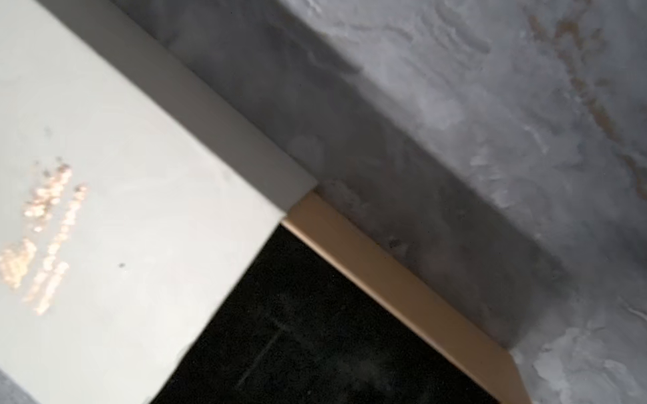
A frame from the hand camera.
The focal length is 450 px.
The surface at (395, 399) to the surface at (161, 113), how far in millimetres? ~90 mm
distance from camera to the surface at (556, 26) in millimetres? Approximately 112 mm.
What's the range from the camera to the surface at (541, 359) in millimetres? Approximately 128 mm.
